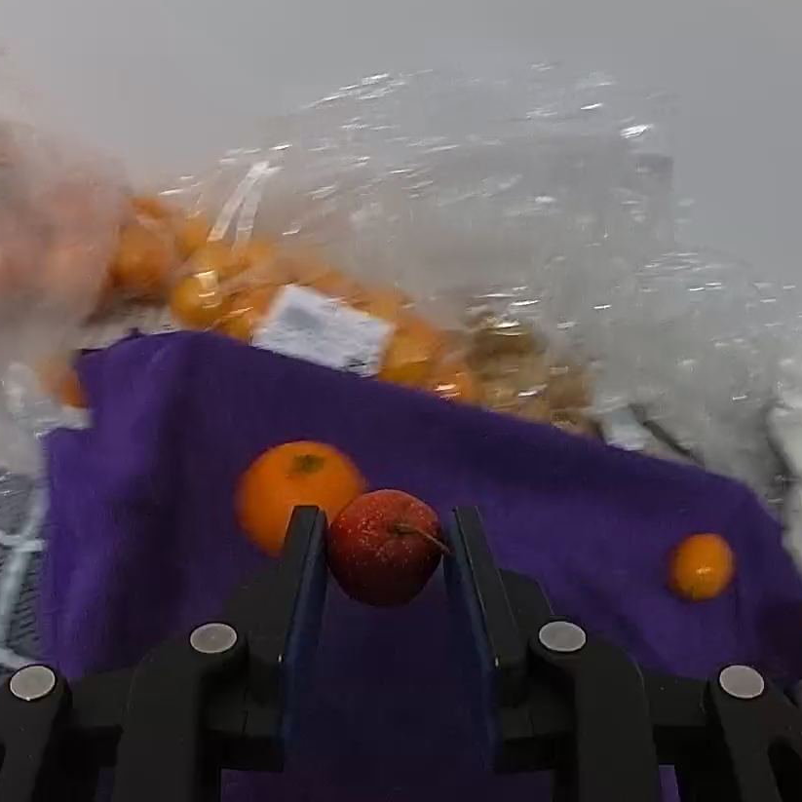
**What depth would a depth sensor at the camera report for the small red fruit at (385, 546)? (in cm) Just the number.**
11.2

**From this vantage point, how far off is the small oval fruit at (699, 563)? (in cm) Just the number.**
25.1

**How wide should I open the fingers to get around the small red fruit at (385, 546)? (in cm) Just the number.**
2.2

